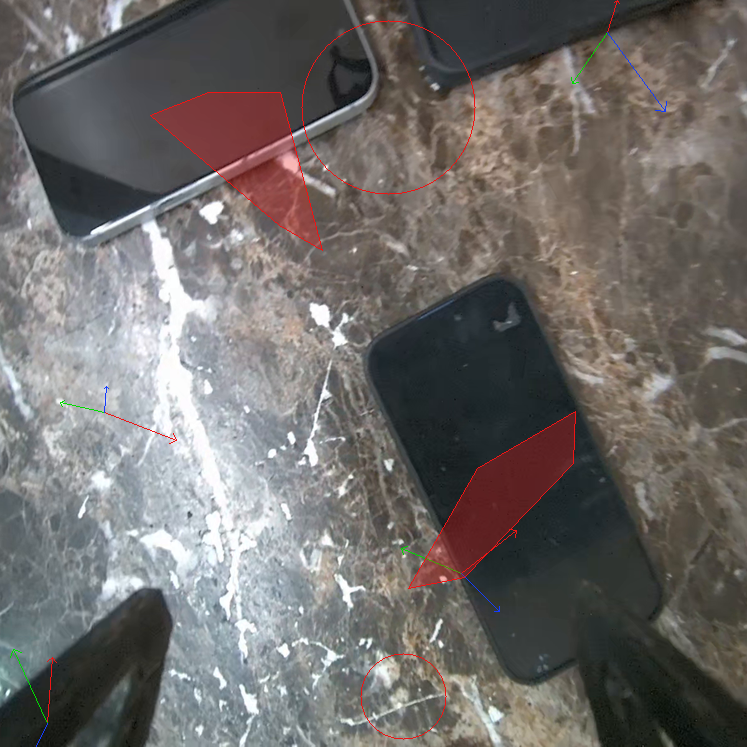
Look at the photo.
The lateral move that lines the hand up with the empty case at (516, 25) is 65 millimeters to the right.
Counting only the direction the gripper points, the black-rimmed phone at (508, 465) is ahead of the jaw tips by 74 millimeters.
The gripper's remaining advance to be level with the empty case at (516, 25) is 158 millimeters.
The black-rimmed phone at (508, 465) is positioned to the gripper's right.
